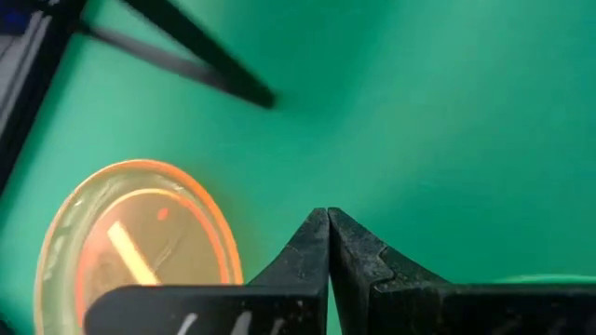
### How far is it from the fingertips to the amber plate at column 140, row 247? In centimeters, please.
15.4

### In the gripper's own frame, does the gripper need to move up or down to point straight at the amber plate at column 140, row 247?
down

